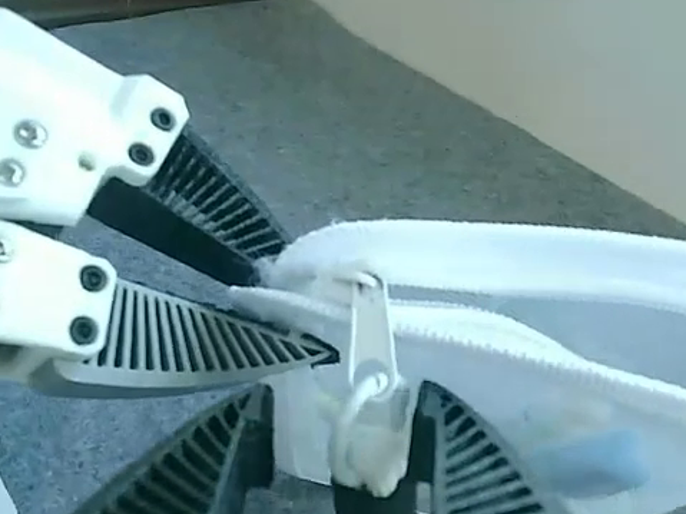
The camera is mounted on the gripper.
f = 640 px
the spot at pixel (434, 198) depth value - 50.0 centimeters
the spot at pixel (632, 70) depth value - 52.5 centimeters
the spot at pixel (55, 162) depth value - 13.1 centimeters
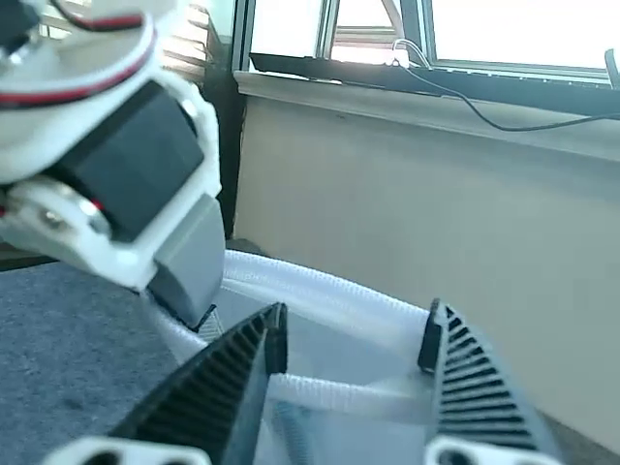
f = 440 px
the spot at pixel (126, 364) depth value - 34.1 centimeters
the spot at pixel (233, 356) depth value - 9.9 centimeters
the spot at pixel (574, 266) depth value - 39.2 centimeters
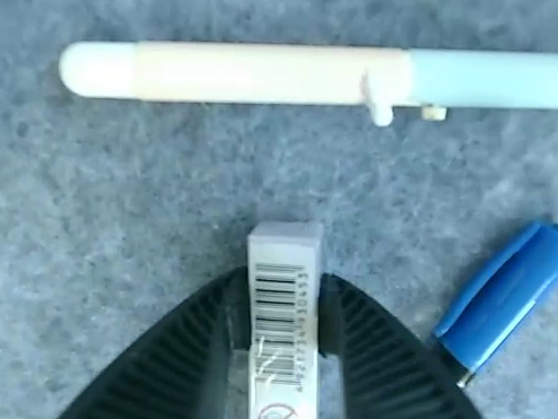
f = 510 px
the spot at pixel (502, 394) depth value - 13.6 centimeters
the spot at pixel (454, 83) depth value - 10.6 centimeters
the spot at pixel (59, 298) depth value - 12.5 centimeters
